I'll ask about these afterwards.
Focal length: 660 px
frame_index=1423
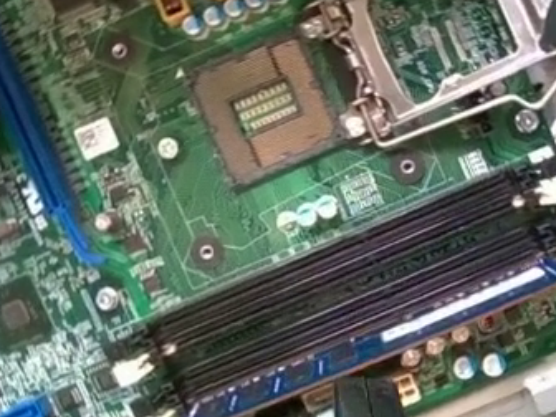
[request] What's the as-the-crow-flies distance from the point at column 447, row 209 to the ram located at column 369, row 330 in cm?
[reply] 4.8 cm
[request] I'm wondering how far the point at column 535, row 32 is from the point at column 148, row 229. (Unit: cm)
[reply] 14.1 cm
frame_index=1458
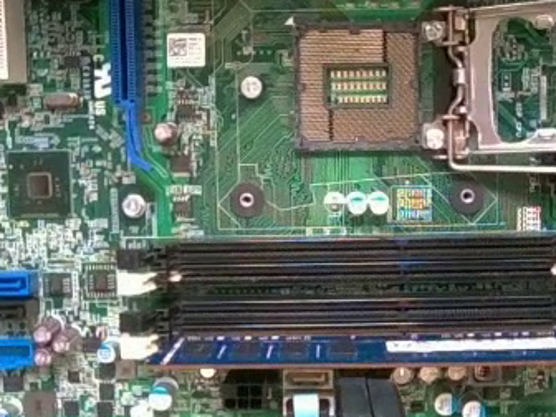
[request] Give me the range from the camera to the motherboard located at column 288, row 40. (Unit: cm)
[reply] 21.9 cm
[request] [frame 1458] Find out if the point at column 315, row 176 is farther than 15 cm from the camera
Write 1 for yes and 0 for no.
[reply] 1
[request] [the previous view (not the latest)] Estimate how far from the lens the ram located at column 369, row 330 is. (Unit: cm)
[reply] 21.9 cm
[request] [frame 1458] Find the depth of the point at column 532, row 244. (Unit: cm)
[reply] 21.4 cm
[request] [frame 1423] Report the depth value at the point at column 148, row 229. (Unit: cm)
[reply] 23.0 cm
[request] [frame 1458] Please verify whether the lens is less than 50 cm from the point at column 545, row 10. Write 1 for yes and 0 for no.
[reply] 1
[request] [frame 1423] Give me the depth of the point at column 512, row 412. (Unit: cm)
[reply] 23.9 cm
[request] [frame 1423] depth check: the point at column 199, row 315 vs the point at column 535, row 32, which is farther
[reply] the point at column 199, row 315
